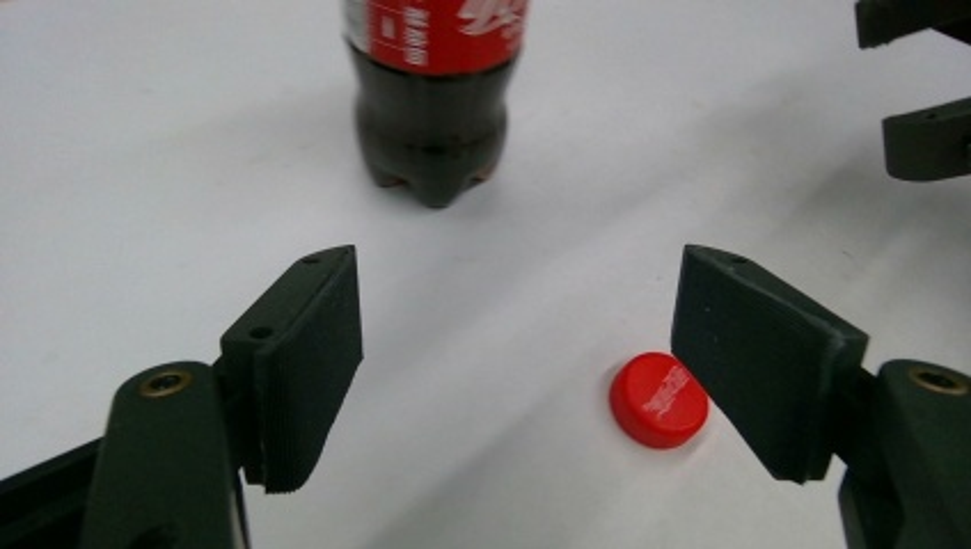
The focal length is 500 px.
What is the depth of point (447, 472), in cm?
15.0
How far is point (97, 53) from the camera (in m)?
0.238
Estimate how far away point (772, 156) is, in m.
0.253
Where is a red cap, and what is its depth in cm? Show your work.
Pixel: (658, 401)
Edge pixels: (624, 364), (687, 439)
Size in the image = sqrt((687 - 624)^2 + (439 - 364)^2) = 98 px
Real size ≈ 3.0 cm
Distance = focal length * real size / size in the image = 500 * 3.0 / 98 = 15.3 cm
